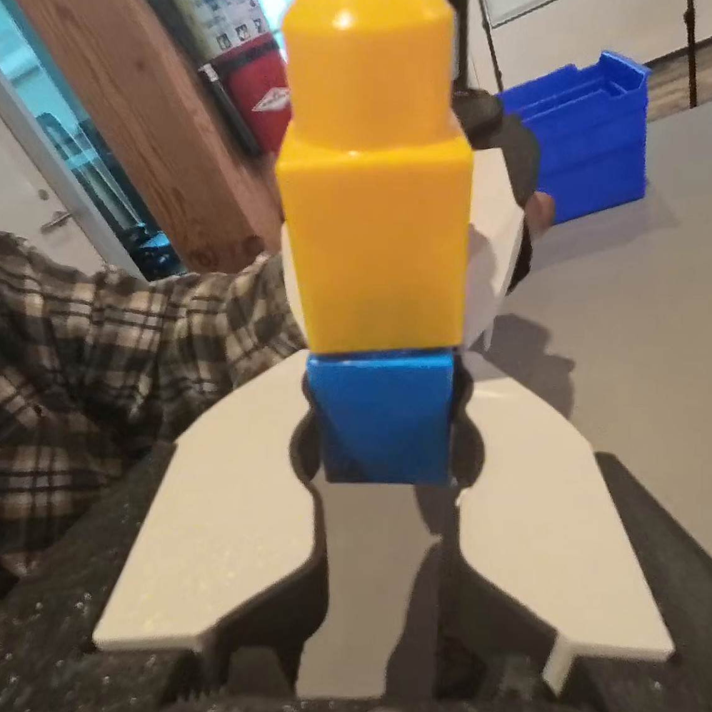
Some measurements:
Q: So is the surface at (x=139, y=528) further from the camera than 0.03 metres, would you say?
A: Yes.
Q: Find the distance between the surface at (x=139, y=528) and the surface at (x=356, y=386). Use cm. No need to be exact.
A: Approx. 5 centimetres.
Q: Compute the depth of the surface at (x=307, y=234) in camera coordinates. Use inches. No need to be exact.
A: Approx. 3 inches.
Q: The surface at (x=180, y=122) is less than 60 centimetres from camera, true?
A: No.
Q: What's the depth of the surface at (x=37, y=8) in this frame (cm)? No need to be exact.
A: Approx. 74 centimetres.
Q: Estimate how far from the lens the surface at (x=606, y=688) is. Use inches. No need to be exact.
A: Approx. 2 inches.
